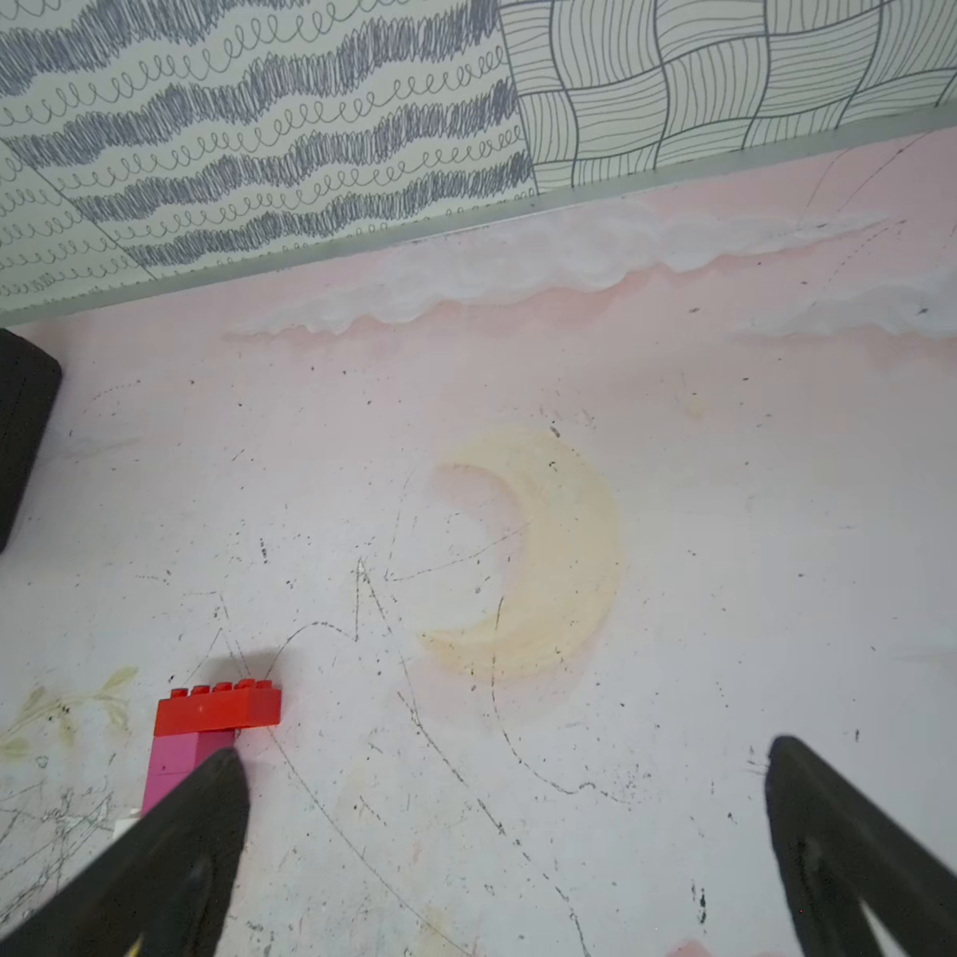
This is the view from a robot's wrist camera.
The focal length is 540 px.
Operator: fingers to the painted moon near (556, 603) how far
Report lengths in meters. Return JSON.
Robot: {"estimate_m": 0.226}
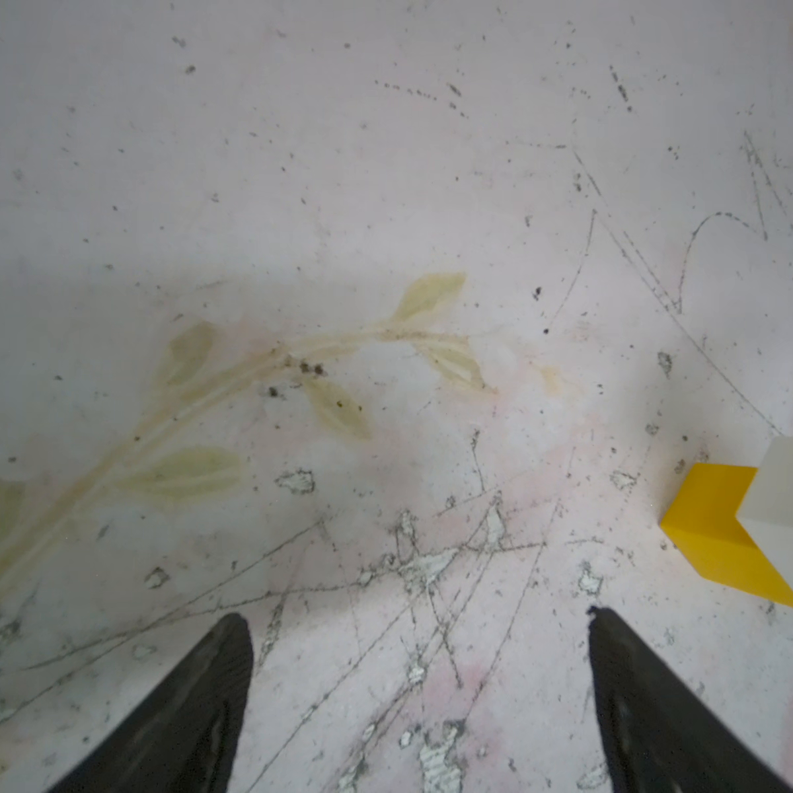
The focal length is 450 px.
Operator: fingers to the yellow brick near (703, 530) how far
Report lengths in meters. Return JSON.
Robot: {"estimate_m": 0.119}
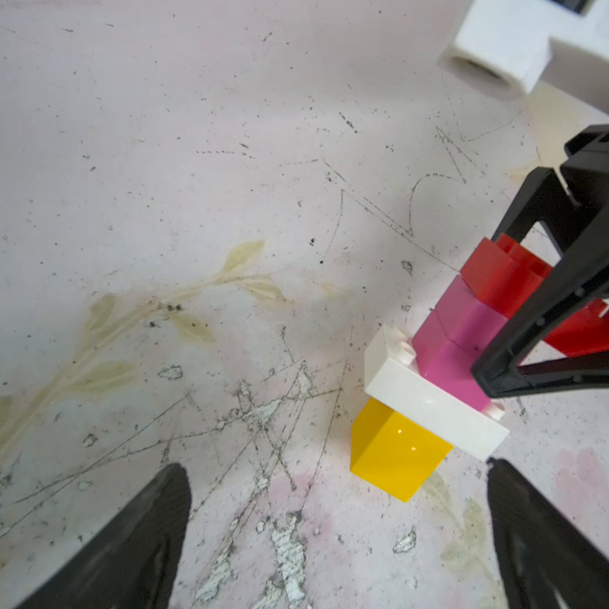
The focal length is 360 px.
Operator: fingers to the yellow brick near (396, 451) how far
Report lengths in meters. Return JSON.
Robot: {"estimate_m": 0.078}
